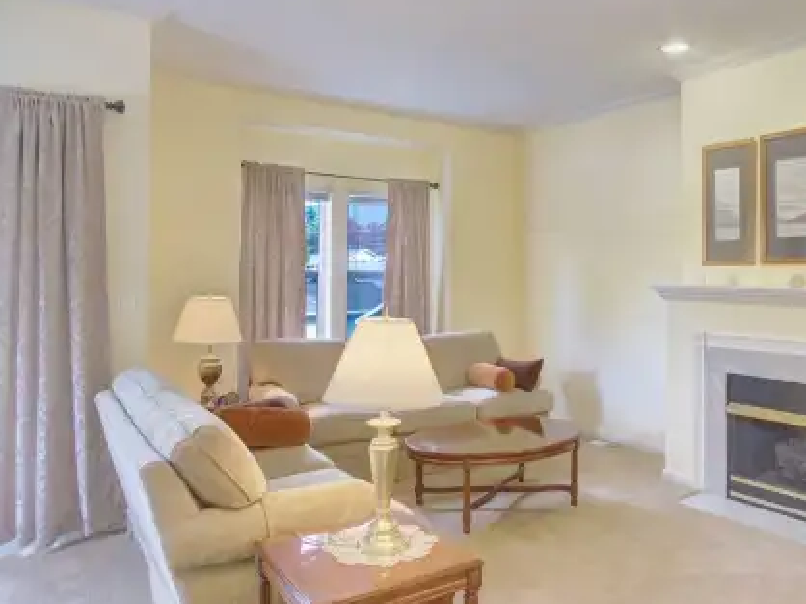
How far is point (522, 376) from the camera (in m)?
5.359
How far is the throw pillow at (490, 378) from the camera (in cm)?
527.3
